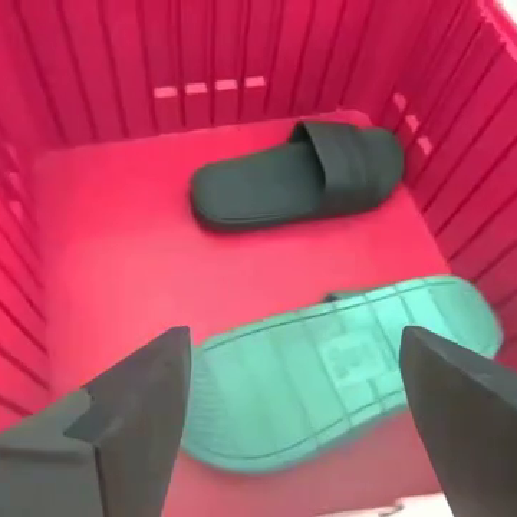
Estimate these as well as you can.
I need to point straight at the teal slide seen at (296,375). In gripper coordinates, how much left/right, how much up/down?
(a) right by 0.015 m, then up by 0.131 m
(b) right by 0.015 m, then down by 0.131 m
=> b
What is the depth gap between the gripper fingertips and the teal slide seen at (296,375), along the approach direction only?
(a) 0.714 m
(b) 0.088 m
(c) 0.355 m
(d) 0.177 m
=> d
